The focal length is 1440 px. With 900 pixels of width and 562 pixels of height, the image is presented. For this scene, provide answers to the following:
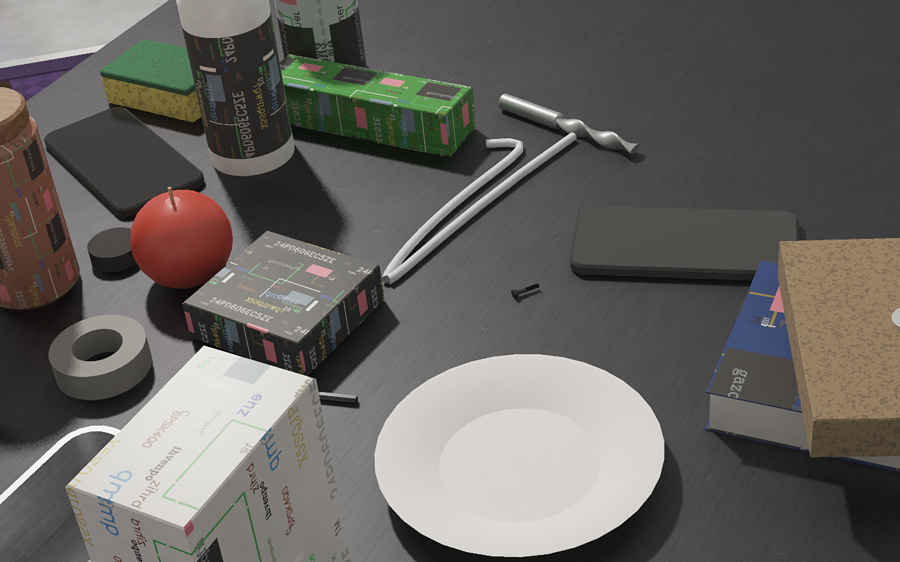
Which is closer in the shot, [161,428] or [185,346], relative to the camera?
[161,428]

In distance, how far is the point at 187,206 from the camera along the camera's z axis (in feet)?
3.093

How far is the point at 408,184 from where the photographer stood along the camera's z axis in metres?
1.053

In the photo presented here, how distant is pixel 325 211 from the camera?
3.392ft

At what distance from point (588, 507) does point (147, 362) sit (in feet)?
0.998

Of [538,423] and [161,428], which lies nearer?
[161,428]

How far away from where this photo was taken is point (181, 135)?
1137mm

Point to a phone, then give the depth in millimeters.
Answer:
(678, 242), 954 millimeters

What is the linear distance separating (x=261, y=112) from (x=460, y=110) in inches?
5.79

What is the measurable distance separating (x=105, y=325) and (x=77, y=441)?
138mm

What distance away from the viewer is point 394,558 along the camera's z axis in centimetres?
76.4

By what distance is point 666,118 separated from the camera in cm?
109.5

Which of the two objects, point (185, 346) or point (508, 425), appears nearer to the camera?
point (508, 425)

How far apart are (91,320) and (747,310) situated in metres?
0.412

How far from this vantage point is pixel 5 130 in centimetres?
89.1

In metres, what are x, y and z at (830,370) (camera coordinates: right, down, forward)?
(0.203, 0.048, 0.769)

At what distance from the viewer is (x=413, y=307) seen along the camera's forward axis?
93.5cm

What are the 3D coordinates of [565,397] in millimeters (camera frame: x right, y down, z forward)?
(67, 68, 840)
